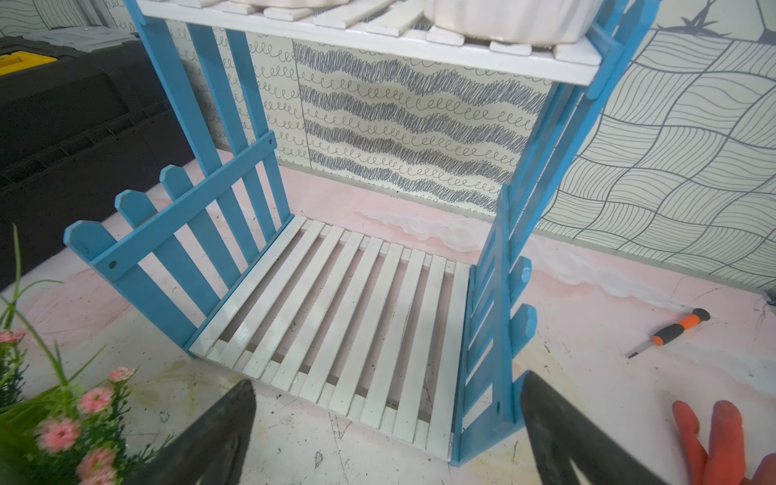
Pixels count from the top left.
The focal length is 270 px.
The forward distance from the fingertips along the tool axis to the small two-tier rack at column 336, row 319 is 176 millimeters.
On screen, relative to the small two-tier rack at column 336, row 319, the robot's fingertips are lower.
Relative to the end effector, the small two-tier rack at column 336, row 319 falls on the left.
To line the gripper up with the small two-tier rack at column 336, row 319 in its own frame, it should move 56 millimeters to the left and 128 millimeters down.
